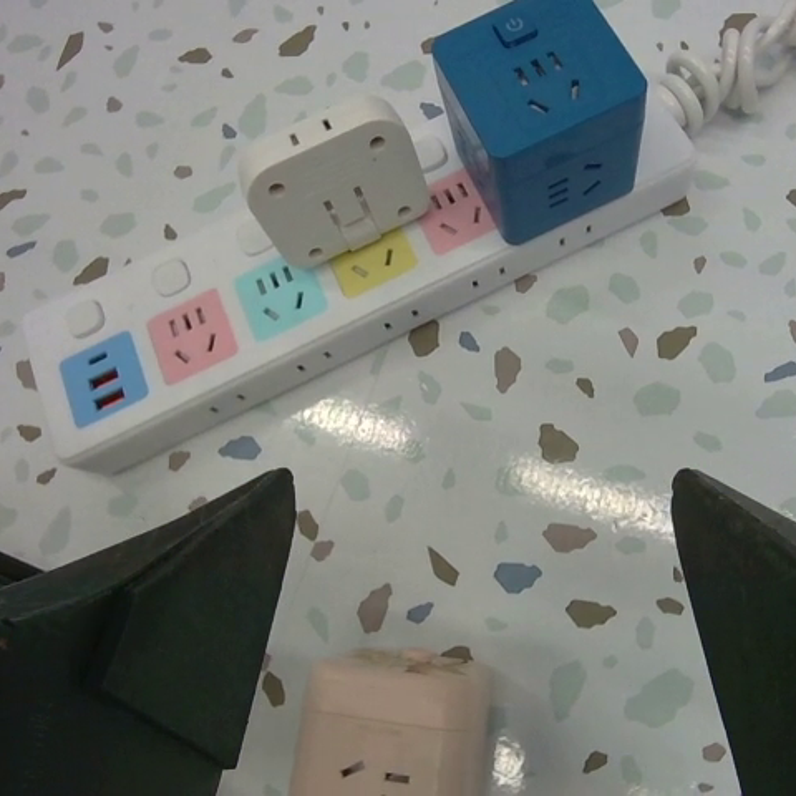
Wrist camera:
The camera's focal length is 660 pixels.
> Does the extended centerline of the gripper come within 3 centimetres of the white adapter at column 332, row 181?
no
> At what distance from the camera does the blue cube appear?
21.9 centimetres
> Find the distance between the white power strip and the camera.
27.6 centimetres
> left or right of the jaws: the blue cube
right
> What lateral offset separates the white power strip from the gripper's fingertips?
left 13.6 centimetres
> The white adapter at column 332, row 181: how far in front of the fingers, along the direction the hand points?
13.5 centimetres
